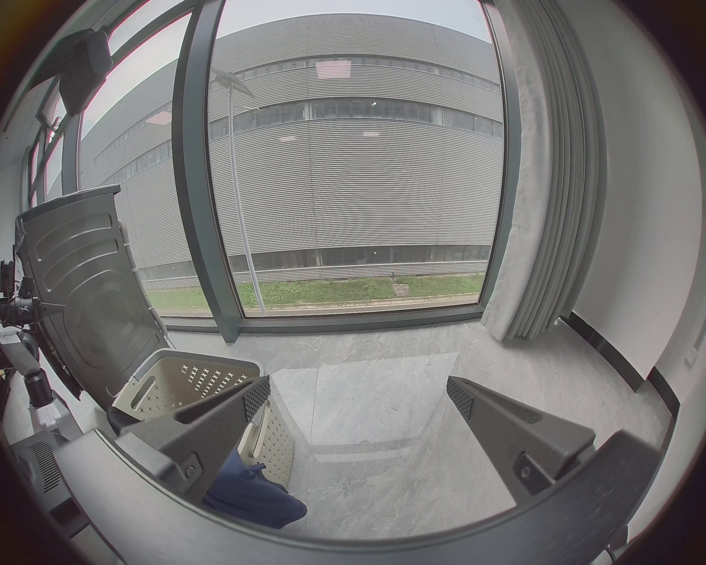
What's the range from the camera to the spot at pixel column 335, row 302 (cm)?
101.3
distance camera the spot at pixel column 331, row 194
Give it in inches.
30.5
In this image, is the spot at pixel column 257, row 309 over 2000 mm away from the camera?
Nope.
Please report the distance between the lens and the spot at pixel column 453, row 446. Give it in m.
0.442
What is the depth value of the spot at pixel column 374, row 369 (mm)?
761
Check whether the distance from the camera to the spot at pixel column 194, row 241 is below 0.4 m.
Nope.
